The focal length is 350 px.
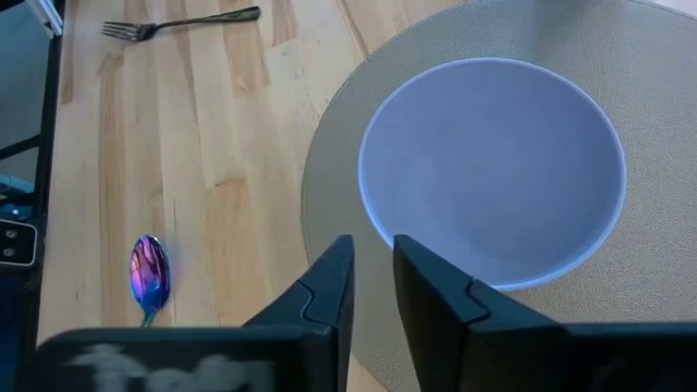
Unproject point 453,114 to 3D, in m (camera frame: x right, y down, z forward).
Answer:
(0.077, -0.057, 0.258)

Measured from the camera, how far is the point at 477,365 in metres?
0.060

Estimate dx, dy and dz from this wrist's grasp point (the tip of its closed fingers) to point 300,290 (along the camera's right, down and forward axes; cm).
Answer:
(-2.0, 0.1, -3.8)

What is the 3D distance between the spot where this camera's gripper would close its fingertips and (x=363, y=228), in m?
0.184

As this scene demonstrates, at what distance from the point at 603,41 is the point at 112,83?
519mm

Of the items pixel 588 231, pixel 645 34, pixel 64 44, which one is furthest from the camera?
pixel 64 44

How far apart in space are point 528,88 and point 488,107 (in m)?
0.028

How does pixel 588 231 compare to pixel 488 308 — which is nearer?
pixel 488 308

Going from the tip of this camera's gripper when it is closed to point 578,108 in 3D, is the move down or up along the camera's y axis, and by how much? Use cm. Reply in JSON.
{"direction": "up", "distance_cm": 7.0}

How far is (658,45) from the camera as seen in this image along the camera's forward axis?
0.287 metres

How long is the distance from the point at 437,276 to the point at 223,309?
0.261 meters

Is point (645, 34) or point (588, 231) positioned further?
point (645, 34)

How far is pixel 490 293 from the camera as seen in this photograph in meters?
0.071

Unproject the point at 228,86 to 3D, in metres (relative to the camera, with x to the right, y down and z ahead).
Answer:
(-0.128, -0.115, 0.381)

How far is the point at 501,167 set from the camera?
267 millimetres

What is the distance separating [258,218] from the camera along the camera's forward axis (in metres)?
0.318

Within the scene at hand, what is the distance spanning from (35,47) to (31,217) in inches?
10.86

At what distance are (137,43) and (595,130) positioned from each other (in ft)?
1.625

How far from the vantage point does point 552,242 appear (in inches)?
8.78

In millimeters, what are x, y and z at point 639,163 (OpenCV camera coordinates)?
(216, -22, 259)

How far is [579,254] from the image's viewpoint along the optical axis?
18.4cm

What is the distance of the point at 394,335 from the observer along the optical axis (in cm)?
25.9

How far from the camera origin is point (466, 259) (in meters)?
0.249

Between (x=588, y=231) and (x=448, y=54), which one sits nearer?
(x=588, y=231)

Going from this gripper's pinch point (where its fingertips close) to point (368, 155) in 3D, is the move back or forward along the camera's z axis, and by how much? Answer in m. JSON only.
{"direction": "forward", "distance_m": 0.123}

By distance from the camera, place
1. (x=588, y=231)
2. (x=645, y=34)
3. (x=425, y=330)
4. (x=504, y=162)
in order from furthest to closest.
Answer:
1. (x=645, y=34)
2. (x=504, y=162)
3. (x=588, y=231)
4. (x=425, y=330)

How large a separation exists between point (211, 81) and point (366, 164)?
0.822 feet
